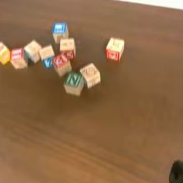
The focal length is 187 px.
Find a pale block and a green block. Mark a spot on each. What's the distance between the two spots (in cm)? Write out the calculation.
Pale block: at (114, 49), depth ≈ 38.5 cm
Green block: at (73, 82), depth ≈ 36.2 cm
Offset across the image ≈ 10.8 cm
Depth offset = 38.5 - 36.2 = 2.3 cm
Total distance = √(offset across the image² + depth offset²) = √(10.8² + 2.3²) = 11.0 cm
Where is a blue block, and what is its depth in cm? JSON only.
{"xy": [60, 29], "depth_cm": 43.2}
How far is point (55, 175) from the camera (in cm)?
31.6
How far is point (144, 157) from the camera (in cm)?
31.3
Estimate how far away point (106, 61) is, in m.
0.412
